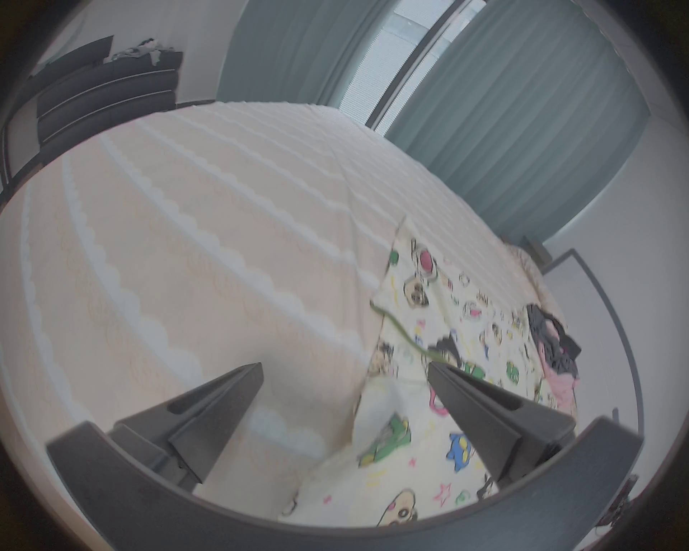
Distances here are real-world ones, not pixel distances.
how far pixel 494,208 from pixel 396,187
1379 mm
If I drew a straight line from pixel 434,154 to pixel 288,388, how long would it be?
1544 mm
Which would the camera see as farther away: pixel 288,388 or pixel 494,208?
pixel 494,208
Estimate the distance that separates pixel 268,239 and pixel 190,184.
113 mm
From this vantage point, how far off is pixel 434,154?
1116 mm
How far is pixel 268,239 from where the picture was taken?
159 mm
